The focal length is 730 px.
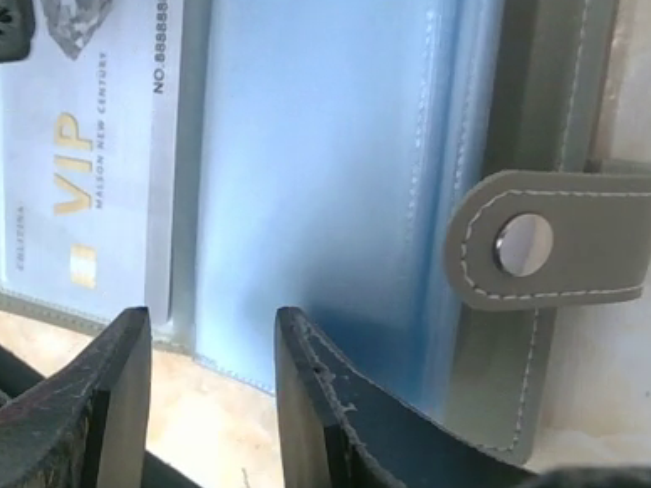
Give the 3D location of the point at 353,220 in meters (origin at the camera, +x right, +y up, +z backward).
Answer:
(0.005, 0.005, -0.138)

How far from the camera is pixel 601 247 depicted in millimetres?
118

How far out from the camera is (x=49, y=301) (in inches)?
7.11

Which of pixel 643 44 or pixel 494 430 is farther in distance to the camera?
pixel 494 430

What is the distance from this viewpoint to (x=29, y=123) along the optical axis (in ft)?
0.558

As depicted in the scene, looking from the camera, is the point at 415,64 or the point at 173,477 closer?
the point at 415,64

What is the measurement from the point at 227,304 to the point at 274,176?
0.034m

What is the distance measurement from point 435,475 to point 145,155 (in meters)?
0.114

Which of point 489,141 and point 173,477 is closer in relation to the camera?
point 489,141

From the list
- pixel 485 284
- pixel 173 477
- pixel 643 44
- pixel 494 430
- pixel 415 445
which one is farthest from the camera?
pixel 173 477

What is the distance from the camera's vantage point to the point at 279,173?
5.74 inches

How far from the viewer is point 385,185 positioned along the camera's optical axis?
0.133m

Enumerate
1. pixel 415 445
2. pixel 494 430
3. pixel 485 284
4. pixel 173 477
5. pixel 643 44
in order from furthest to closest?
pixel 173 477 > pixel 494 430 > pixel 643 44 > pixel 485 284 > pixel 415 445

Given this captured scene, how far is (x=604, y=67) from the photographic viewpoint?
134mm

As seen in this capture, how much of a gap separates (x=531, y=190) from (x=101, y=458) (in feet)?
0.225

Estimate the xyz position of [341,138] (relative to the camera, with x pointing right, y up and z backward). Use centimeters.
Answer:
(0.2, 2.0, -13.6)

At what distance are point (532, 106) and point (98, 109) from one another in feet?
0.310

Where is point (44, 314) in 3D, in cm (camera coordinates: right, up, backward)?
(-7.4, -1.9, -18.4)

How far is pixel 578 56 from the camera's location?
0.443 ft

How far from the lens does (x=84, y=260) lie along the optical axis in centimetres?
17.3

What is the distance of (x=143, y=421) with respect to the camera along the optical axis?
5.03 inches
